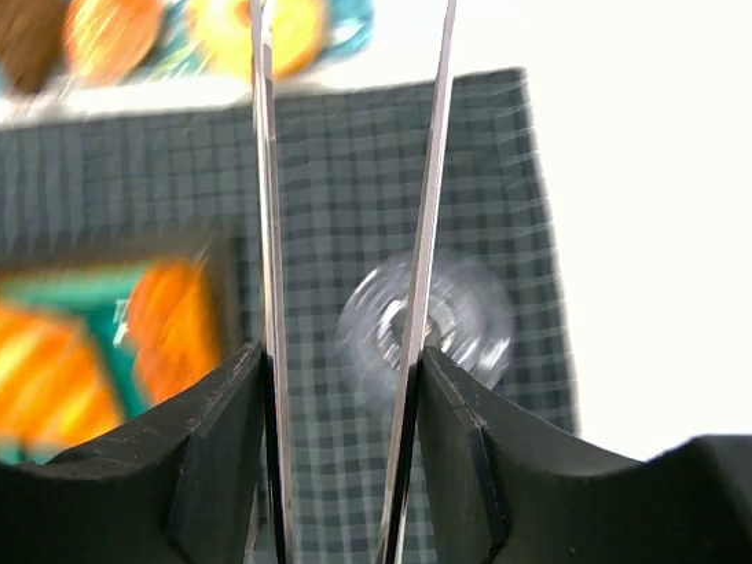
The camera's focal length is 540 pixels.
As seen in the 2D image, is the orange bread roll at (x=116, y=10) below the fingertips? No.
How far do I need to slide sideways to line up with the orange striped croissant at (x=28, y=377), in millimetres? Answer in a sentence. The side-to-side move that centers the gripper on the orange striped croissant at (x=28, y=377) is 185 millimetres left.
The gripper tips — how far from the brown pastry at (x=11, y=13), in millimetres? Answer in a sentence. Measured at the fingertips, my distance to the brown pastry at (x=11, y=13) is 348 millimetres.
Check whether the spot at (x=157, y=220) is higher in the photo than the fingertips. Yes.
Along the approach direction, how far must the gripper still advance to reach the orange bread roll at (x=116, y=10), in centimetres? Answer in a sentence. Looking down the gripper's axis, the fingertips are behind the orange bread roll at (x=116, y=10) by 27.4 centimetres.
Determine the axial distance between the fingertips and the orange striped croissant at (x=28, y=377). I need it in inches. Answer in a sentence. The along-axis distance from the fingertips to the orange striped croissant at (x=28, y=377) works out to 3.2 inches.
